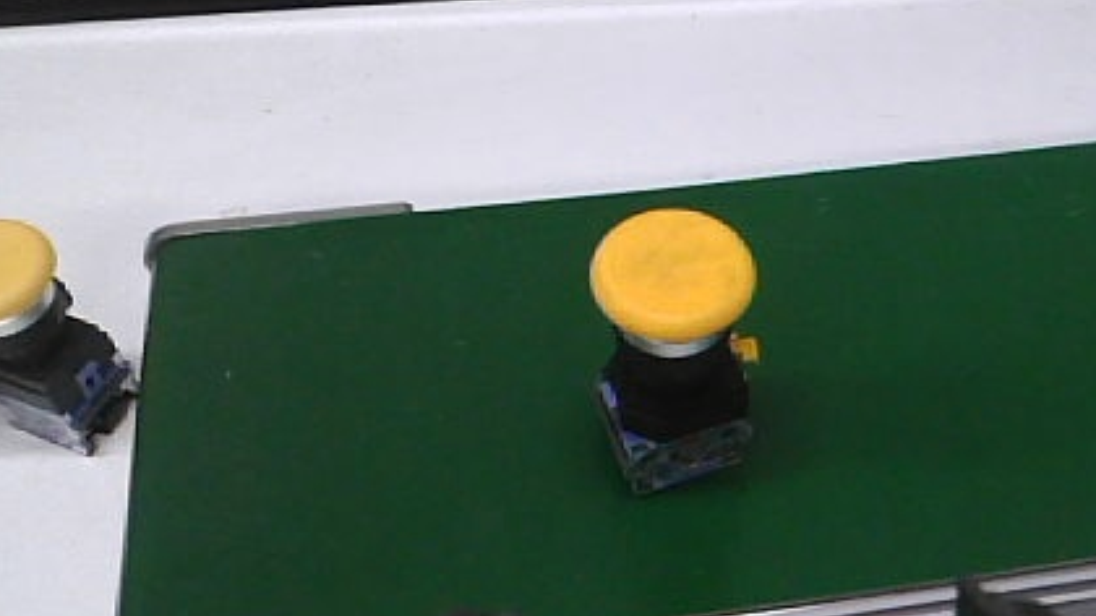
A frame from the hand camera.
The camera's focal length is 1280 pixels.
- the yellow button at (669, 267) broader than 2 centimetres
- Yes.
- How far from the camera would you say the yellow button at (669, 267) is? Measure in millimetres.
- Estimated at 287 millimetres.
